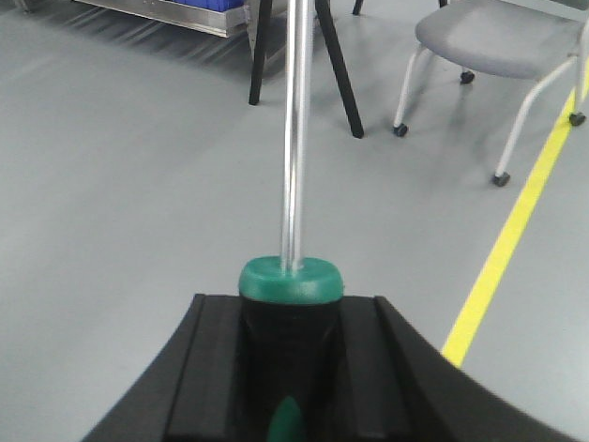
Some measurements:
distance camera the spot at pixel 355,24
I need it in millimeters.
Roughly 2569 mm.
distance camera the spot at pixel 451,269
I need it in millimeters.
Roughly 1412 mm.
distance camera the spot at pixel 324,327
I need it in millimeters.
Roughly 102 mm.
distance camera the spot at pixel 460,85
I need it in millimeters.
Roughly 2072 mm.
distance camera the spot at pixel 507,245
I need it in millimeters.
Roughly 1459 mm.
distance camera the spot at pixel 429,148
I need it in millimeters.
Roughly 1796 mm.
